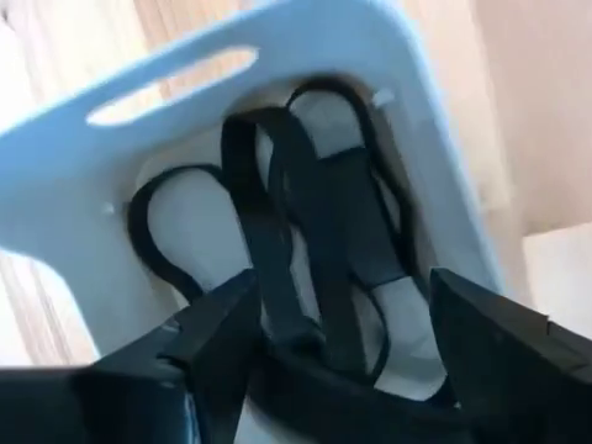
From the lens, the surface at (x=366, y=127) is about 16.5 cm away.
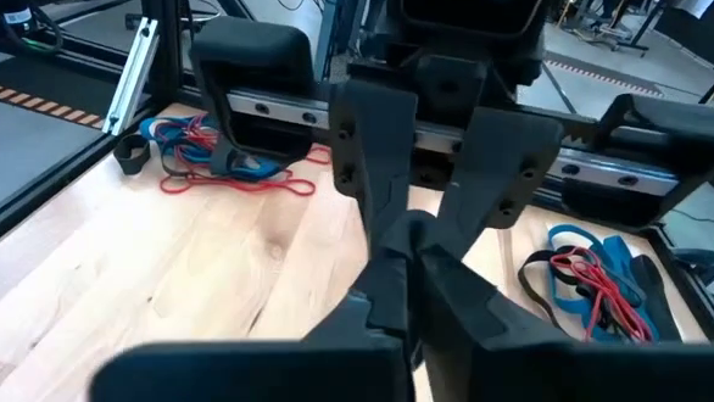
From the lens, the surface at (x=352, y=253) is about 41.8 cm away.
